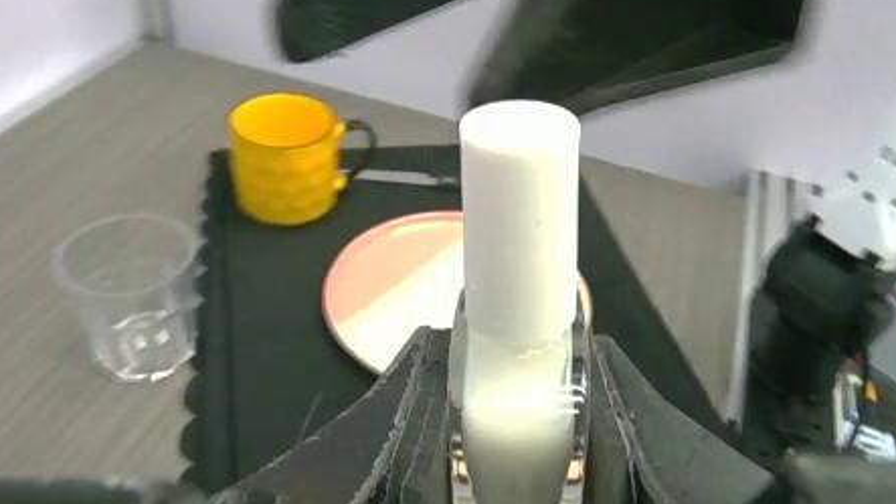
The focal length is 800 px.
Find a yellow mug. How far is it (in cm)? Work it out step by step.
Location: (284, 156)
Opposite edges: (259, 221), (319, 101)
Apparent size = √((319 − 259)² + (221 − 101)²) = 134 px
Actual size ≈ 11.4 cm
Distance from the camera = focal length × actual size ÷ apparent size = 800 × 11.4 ÷ 134 = 68.1 cm
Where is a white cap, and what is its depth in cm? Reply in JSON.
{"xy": [520, 221], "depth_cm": 10.0}
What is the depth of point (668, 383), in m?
0.597
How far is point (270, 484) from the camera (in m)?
0.079
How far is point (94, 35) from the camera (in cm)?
87.5
